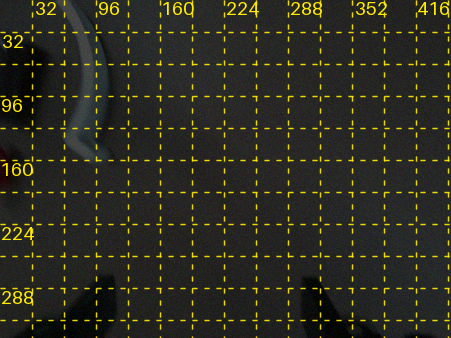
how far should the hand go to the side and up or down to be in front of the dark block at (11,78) left 14.6 cm, then up 12.6 cm
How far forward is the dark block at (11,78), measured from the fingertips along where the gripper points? around 7.1 cm
